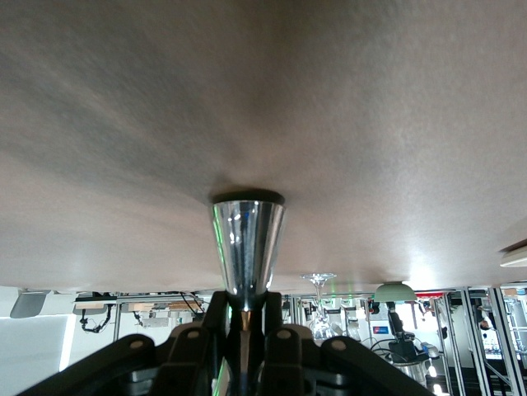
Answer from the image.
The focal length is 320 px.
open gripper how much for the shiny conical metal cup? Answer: approx. 26 mm
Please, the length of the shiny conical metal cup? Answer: approx. 48 mm
